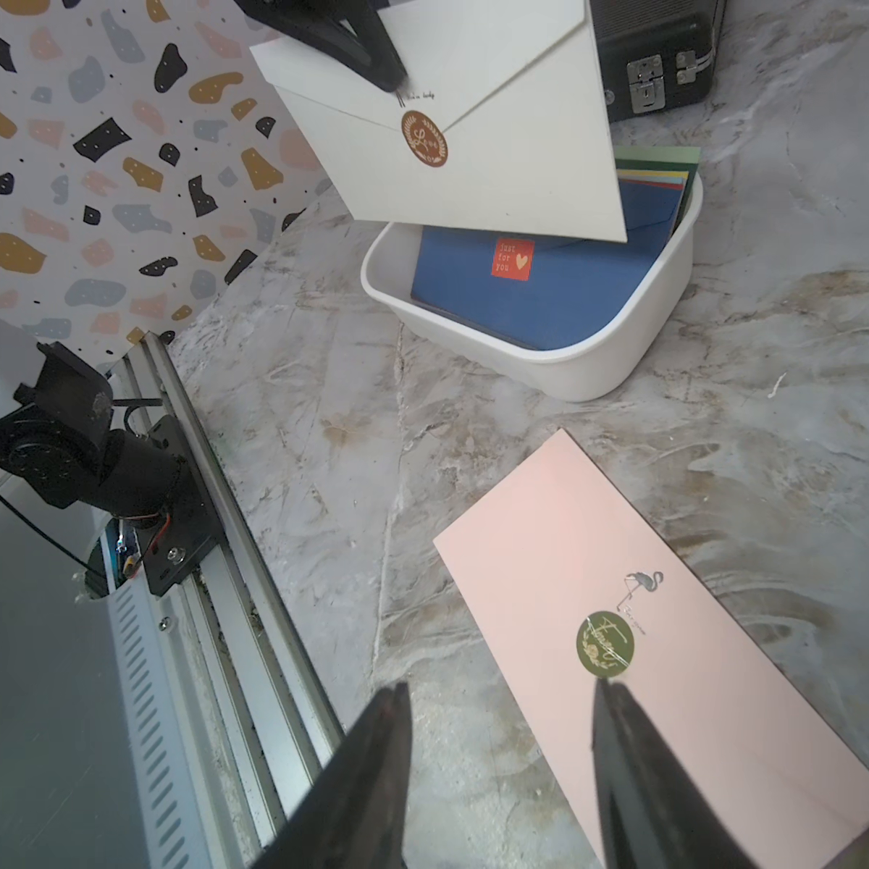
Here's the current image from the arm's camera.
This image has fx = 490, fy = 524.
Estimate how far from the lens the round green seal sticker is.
0.250m

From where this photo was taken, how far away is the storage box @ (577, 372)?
0.283m

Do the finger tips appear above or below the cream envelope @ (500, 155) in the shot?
Below

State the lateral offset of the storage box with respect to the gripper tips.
Right: 0.041m

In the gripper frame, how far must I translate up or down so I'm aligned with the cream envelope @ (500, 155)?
Up: 0.095m

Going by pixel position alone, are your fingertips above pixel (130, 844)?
Yes

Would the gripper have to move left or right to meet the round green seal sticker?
Right

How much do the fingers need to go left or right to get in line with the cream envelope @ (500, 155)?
Left: 0.004m

